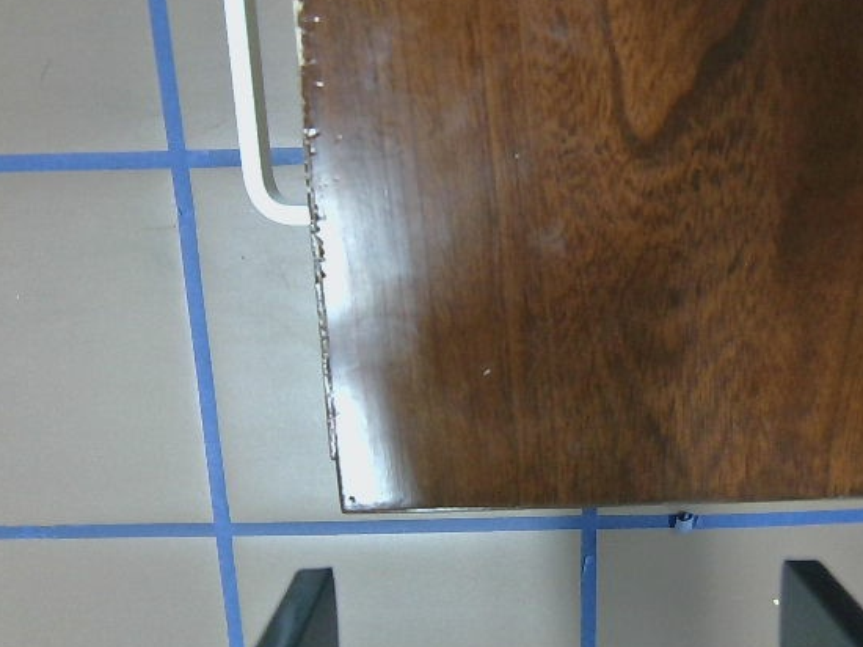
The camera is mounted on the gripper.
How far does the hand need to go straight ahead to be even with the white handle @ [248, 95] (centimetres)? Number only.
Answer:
14.3
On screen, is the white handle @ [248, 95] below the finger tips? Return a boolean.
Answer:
False
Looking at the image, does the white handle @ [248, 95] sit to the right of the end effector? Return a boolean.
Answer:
False
